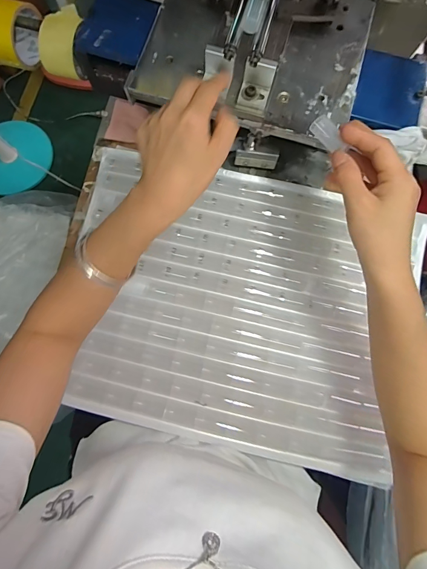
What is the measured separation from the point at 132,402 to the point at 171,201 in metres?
0.274

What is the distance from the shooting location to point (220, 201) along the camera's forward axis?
0.459 meters

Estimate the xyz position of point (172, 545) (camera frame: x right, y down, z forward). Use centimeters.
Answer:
(-2.4, 14.2, 21.9)

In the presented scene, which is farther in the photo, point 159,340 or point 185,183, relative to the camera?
point 159,340

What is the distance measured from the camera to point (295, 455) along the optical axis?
44.4 centimetres

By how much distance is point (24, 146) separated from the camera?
1.129m

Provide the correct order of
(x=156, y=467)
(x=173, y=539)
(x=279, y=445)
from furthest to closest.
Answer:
(x=279, y=445) > (x=156, y=467) > (x=173, y=539)

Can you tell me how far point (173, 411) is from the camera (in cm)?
44.8

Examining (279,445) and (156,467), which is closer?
(156,467)

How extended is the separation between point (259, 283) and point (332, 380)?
14.6 cm

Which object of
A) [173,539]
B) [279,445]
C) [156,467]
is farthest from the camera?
[279,445]

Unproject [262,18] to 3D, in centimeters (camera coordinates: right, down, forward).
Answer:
(4.9, -26.8, 30.6)

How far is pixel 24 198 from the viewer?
0.868 metres

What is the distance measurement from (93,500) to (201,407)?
22.7 centimetres

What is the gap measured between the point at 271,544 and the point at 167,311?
0.877ft

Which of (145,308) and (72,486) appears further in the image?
(145,308)

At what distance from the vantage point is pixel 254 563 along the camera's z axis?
22.2 centimetres

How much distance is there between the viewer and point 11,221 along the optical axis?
767mm

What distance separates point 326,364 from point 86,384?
0.974 feet

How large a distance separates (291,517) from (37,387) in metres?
0.211

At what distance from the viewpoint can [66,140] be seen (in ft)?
3.837

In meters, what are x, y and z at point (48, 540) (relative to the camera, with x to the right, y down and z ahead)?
(-0.089, 0.133, 0.206)

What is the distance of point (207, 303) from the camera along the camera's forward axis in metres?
0.454
